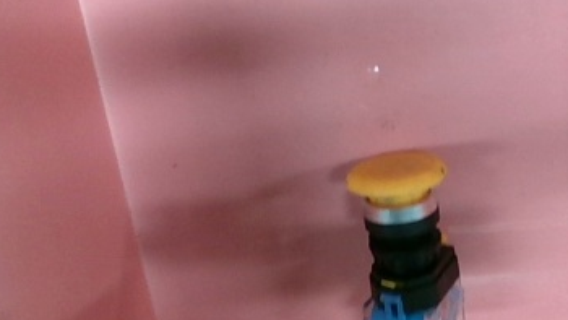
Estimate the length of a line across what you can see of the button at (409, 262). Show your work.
Actual size ≈ 3.6 cm
Endpoints: (372, 267), (456, 257)
Size in the image = √((456 − 372)² + (267 − 257)²) = 85 px
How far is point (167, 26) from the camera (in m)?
0.248
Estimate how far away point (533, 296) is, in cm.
28.4
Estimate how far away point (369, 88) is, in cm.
25.5
